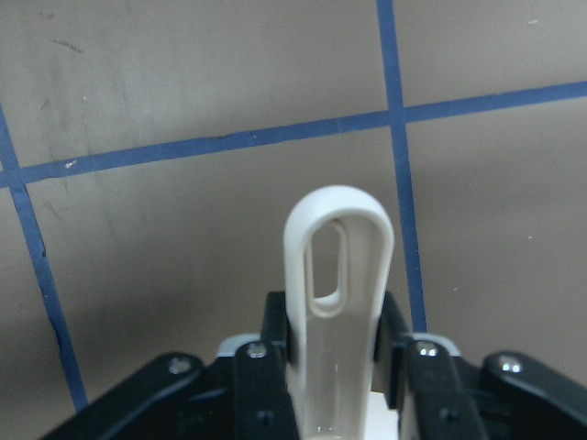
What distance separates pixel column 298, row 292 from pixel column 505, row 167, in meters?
0.198 meters

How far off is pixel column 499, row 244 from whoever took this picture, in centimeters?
27.4 centimeters

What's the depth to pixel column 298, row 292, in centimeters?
13.0 centimeters

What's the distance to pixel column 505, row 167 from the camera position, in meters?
0.268 meters

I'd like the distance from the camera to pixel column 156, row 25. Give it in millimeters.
247 millimeters

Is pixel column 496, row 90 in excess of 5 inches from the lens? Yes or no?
yes

